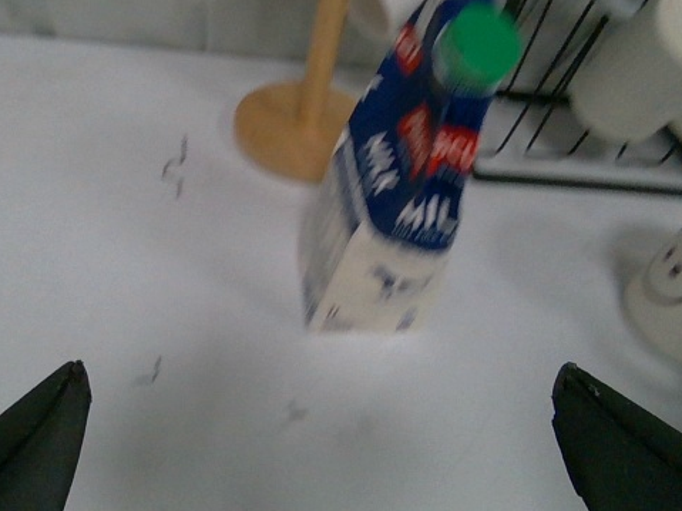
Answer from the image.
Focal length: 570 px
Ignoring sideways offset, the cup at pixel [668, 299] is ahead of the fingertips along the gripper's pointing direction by 22.4 cm.
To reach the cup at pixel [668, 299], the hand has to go right.
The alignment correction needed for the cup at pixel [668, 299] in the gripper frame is 25.9 cm to the right and 14.4 cm down.
